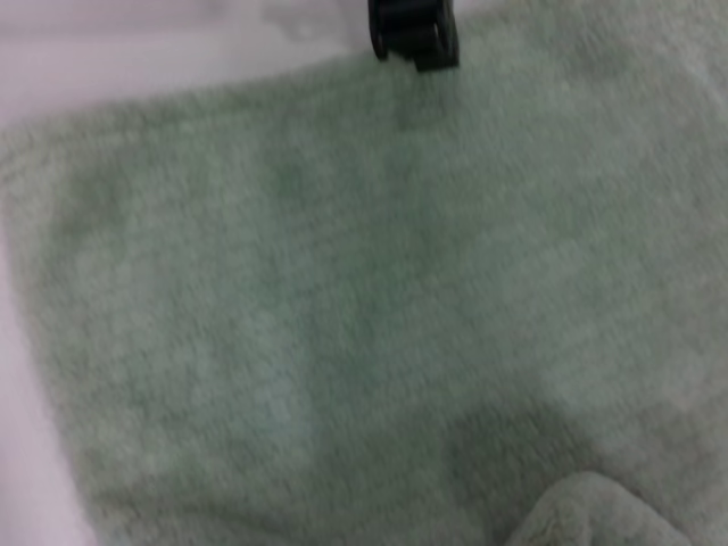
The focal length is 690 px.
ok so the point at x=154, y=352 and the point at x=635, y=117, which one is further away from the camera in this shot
The point at x=635, y=117
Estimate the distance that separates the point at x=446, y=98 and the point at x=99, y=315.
About 7.0 inches
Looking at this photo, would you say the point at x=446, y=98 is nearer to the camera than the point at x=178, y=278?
No
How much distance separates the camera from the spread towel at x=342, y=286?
About 11.2 inches
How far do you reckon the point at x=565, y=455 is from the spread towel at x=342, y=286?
About 4.5 inches
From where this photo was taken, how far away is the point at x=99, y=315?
About 10.3 inches
